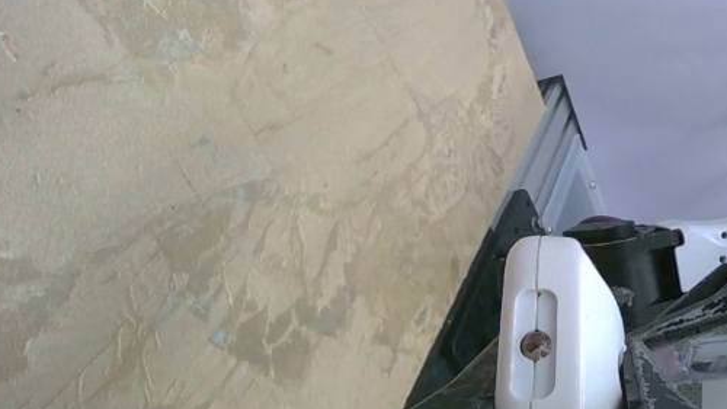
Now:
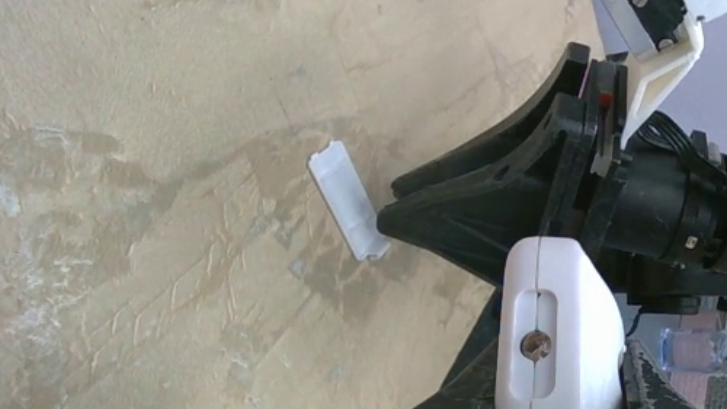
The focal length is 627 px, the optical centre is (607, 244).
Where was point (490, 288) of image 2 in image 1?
[435, 330]
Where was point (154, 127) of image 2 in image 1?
[43, 218]
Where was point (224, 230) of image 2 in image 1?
[133, 312]
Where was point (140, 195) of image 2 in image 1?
[32, 290]
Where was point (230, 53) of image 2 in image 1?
[122, 133]
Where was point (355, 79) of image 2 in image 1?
[265, 141]
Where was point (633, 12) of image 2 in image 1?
moved
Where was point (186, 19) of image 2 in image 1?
[69, 105]
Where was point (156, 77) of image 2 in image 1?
[40, 168]
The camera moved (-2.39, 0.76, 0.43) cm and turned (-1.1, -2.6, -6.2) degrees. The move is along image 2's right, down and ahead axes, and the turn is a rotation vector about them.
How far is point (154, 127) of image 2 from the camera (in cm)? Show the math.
Same point in image 1: (43, 218)
Lens distortion: too large to triangulate
Estimated depth ≈ 21.7 cm
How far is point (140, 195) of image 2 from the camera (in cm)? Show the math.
Same point in image 1: (32, 290)
Lens distortion: too large to triangulate
Estimated depth ≈ 21.2 cm
